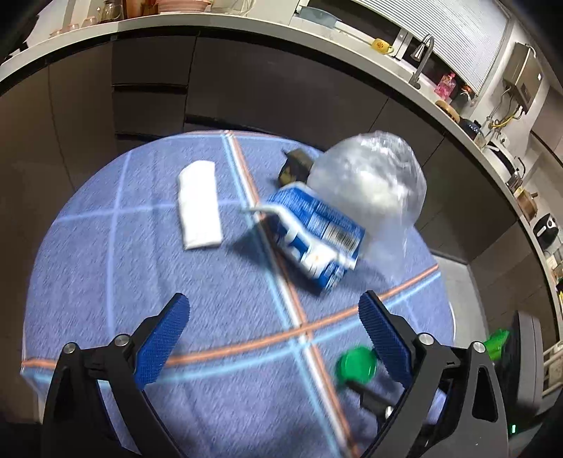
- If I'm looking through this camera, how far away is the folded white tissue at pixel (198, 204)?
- 21.4 centimeters
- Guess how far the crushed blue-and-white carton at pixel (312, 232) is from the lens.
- 19.7 centimeters
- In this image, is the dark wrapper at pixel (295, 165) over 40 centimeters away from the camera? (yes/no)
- no
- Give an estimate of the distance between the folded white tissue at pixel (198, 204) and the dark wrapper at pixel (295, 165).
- 12.6 centimeters
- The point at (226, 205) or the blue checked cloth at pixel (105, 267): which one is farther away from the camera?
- the point at (226, 205)
